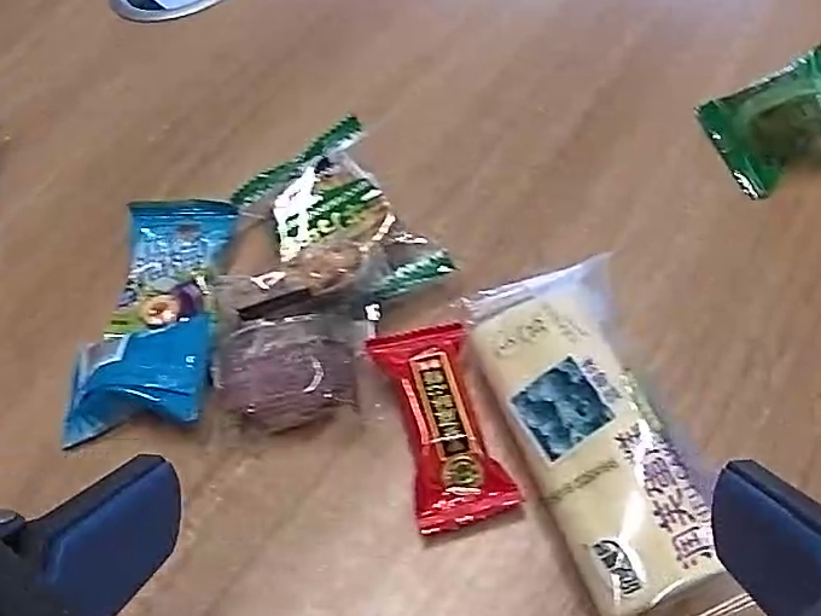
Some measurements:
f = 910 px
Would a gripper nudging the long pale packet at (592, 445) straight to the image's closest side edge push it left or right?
Right

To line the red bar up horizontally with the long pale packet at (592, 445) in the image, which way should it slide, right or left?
Right

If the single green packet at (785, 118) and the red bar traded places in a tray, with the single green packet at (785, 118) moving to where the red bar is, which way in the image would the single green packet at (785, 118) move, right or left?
Left

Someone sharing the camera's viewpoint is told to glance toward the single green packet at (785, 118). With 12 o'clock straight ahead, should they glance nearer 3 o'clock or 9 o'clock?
3 o'clock

